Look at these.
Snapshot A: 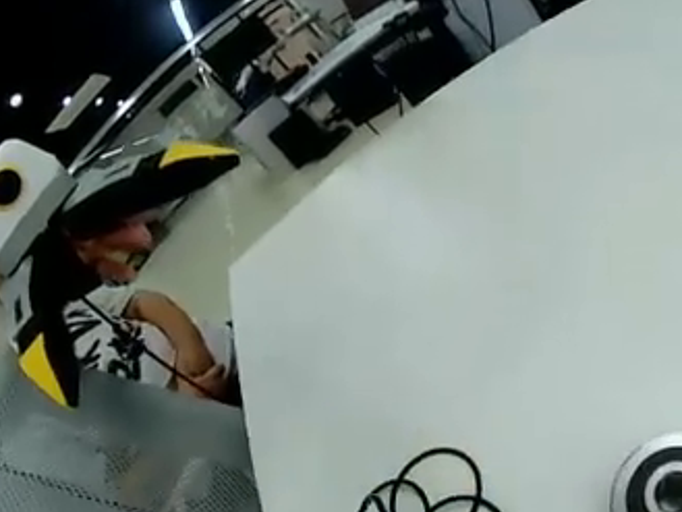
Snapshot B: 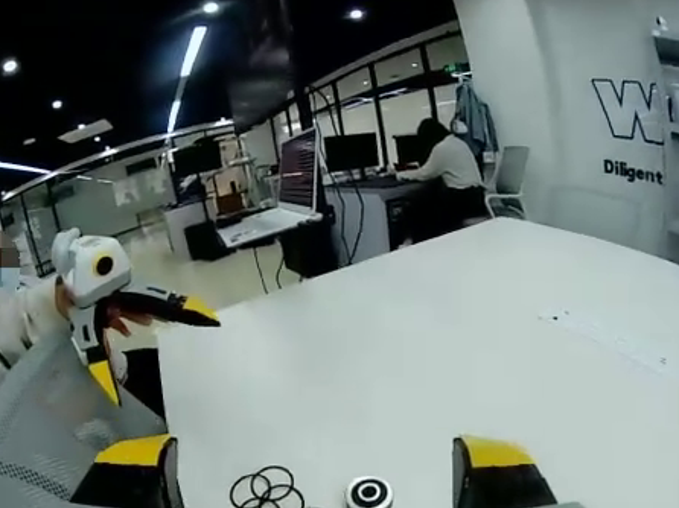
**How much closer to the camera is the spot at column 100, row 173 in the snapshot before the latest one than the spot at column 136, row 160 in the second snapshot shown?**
178.5 inches

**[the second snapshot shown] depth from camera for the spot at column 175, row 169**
132.0 inches

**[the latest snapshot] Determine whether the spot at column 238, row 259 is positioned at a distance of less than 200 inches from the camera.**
yes

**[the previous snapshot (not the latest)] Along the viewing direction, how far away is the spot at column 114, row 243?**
10.9 inches

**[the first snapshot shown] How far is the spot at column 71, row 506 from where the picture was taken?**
7.0 inches

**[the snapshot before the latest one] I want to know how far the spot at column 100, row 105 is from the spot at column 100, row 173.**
232.9 inches

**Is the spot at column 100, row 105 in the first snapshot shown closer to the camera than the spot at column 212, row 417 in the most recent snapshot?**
no

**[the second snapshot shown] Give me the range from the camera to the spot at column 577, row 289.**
20.9 inches

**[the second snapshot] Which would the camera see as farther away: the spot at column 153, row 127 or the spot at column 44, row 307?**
the spot at column 153, row 127

